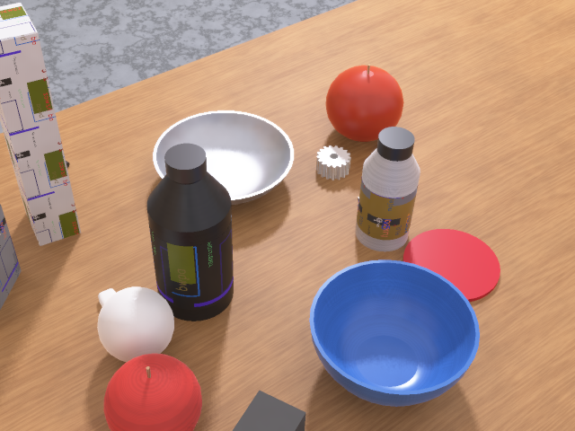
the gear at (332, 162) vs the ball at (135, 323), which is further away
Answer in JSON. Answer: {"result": "gear"}
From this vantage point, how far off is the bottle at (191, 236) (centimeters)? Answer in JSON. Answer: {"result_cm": 58.0}
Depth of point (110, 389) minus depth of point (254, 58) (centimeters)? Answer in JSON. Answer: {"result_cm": -39.5}
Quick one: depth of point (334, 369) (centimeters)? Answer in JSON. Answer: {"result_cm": 55.7}
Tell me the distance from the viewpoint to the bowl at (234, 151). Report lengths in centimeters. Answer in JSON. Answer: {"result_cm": 80.2}
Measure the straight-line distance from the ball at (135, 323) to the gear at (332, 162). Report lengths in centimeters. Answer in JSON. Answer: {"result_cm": 28.2}
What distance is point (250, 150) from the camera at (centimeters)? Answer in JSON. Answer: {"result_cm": 80.0}
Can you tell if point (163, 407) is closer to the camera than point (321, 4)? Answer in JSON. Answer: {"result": true}
